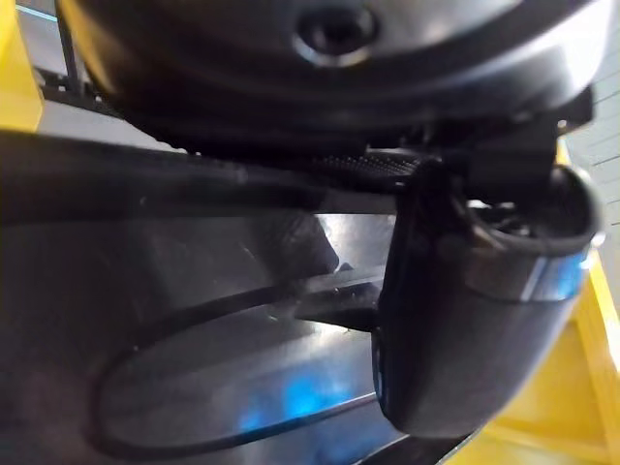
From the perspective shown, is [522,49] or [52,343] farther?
[52,343]

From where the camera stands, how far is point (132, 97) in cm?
5.2

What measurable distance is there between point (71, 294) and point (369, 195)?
2.92 inches

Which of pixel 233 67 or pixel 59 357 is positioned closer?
pixel 233 67

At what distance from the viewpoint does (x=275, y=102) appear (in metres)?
0.052

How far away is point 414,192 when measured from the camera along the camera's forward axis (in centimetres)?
5.4

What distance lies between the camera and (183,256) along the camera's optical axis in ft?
0.260

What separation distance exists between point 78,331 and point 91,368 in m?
0.013

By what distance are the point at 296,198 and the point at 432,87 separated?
4.1 cm

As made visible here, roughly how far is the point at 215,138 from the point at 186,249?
0.033m

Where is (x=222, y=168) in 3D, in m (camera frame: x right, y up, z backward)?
(-0.023, 0.019, -0.066)

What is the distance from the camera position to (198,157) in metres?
0.064

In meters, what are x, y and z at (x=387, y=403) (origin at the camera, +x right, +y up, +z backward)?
(0.017, -0.040, -0.076)

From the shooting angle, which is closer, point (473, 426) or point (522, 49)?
point (522, 49)

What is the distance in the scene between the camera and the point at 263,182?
0.230 ft

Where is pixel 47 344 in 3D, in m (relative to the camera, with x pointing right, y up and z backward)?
(-0.064, -0.021, -0.067)

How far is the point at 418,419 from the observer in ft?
0.228

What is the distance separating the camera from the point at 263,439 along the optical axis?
12.0 cm

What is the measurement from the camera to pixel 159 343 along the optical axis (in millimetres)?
97

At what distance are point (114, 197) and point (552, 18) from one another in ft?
0.245

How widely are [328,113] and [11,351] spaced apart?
8.2 cm
